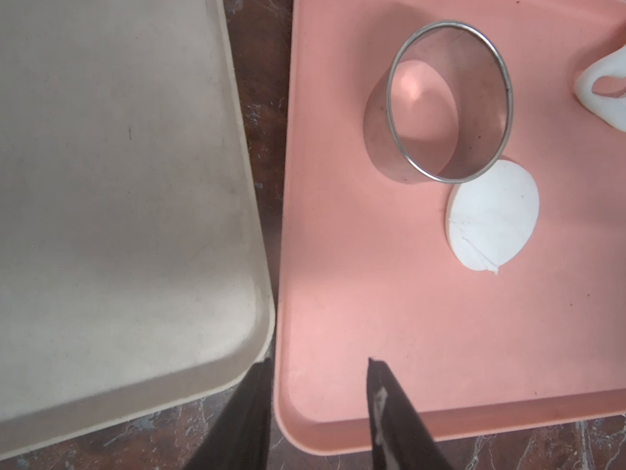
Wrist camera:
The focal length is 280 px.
Would the part of the beige tray seen at x=95, y=297 be in the half of this photo touching the neighbouring image if the neighbour went on the left?
Answer:
yes
Suppose a robot drags the pink tray seen at x=589, y=334 a little to the left. Relative to the image, is that away from the centre or toward the centre?
Answer:
toward the centre
